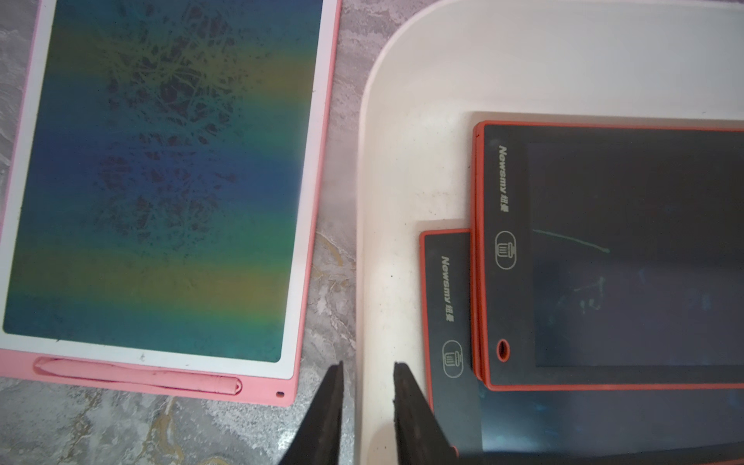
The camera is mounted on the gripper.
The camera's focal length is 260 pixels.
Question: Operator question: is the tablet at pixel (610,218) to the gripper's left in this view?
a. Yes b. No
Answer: b. No

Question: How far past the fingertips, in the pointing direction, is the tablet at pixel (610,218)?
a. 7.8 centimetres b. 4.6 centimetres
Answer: a. 7.8 centimetres

